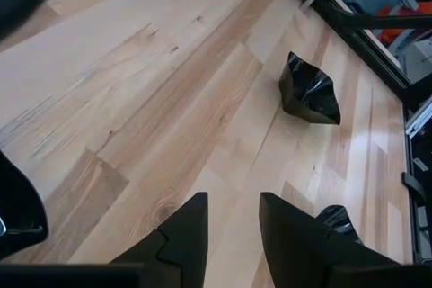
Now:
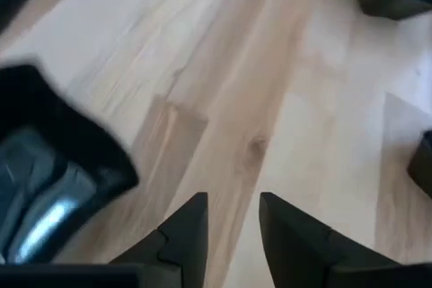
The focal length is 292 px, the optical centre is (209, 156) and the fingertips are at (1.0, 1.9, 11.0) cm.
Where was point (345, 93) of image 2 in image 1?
[253, 176]
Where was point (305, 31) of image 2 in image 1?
[235, 115]
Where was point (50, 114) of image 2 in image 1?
out of view
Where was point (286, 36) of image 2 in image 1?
[217, 117]
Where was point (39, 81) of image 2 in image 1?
out of view
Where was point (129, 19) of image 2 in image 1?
[82, 73]
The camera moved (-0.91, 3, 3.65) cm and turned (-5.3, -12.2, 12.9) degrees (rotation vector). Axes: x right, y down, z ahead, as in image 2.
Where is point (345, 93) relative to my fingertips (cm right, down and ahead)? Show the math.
Same point in image 1: (253, 176)
Lens distortion: small
With the camera's turn undone = (253, 176) rotated by (5.3, 12.2, -12.9) degrees = (320, 131)
Shift in y = 131 - 93 = 38 px
Pixels from centre = 131 - 156 = -25 px
Depth = (focal length · move down - pixels from centre · move ahead) / shift = (292 · 3 - (-25) · 3.65) / 38 = (876 - (-91.25)) / 38 = 967.25 / 38 = 25.5 cm
Right of the camera = (x - centre x) · depth / focal length = (345 - 209) · 25.5 / 292 = 11.9 cm
Down from the camera = (y - centre y) · depth / focal length = (93 - 156) · 25.5 / 292 = -5.5 cm
From the fingertips = (right, down, depth) - fingertips = (11.9, -5.5, 25.5) - (1.0, 1.9, 11.0) = (10.9, -7.4, 14.5) cm
Between the fingers? no
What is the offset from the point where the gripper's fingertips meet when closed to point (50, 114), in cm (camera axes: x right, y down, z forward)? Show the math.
Same point in image 1: out of view, so can't triangulate
Estimated depth ≈ 15.2 cm
Right of the camera = (x - centre x) · depth / focal length = (50 - 209) · 15.2 / 292 = -8.3 cm
Down from the camera = (y - centre y) · depth / focal length = (114 - 156) · 15.2 / 292 = -2.2 cm
From the fingertips = (right, down, depth) - fingertips = (-8.3, -2.2, 15.2) - (1.0, 1.9, 11.0) = (-9.3, -4.1, 4.2) cm
Between the fingers? no
